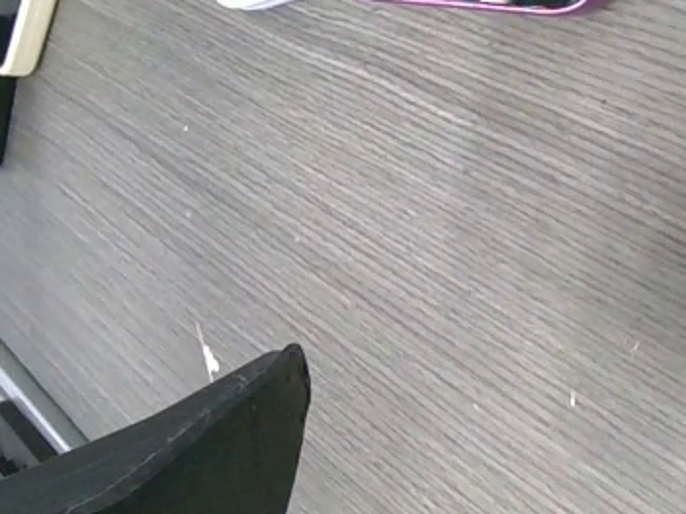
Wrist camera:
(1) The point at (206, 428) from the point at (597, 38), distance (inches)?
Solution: 4 in
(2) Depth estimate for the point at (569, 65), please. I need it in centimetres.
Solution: 18 cm
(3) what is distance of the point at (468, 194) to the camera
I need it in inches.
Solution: 8 in
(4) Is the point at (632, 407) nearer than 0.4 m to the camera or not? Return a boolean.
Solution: True
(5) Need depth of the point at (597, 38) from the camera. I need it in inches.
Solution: 7 in
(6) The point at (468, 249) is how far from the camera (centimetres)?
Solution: 21 cm
